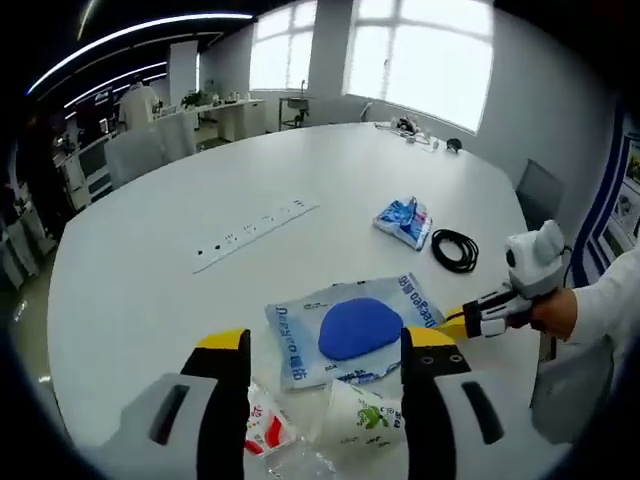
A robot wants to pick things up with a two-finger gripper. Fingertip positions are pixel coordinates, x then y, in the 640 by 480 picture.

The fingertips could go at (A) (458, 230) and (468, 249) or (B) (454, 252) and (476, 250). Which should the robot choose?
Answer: B

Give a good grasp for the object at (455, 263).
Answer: [[441, 227], [450, 247]]

